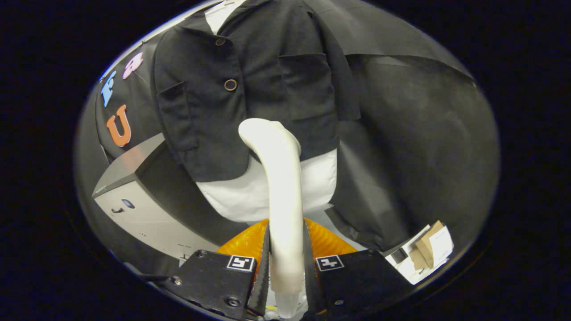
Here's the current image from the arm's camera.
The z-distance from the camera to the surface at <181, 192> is 26.3 centimetres.
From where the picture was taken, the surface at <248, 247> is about 8.3 centimetres away.
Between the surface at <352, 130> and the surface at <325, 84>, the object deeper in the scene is the surface at <352, 130>.
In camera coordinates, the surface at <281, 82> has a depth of 20.2 centimetres.
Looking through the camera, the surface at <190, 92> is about 17.5 centimetres away.
